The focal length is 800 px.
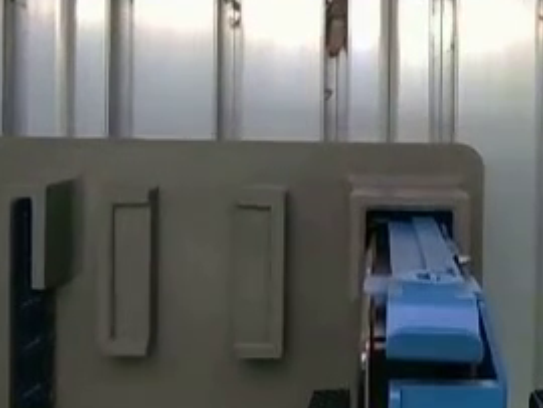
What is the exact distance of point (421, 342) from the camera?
0.457 ft

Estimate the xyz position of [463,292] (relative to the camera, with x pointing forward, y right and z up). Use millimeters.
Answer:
(151, 37, -17)

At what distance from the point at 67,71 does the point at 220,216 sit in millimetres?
80

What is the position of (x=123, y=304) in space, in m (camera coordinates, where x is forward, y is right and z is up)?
(0.297, -0.051, -0.034)

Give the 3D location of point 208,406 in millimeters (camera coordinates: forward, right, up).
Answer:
(305, -22, -72)

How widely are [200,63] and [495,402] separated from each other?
195 millimetres

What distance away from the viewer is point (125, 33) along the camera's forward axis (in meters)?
0.31

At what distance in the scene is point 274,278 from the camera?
287 mm

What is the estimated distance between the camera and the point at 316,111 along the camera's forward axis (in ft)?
0.97

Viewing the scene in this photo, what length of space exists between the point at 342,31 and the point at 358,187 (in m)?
0.06

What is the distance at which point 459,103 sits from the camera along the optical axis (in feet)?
0.95

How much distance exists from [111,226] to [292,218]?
0.06 meters

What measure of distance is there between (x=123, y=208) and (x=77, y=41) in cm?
6.7

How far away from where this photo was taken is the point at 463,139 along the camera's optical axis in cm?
29.1

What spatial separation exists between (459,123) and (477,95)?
0.01 meters

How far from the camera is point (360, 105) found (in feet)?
0.97

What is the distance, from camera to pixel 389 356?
14.0cm

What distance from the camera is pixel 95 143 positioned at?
300mm
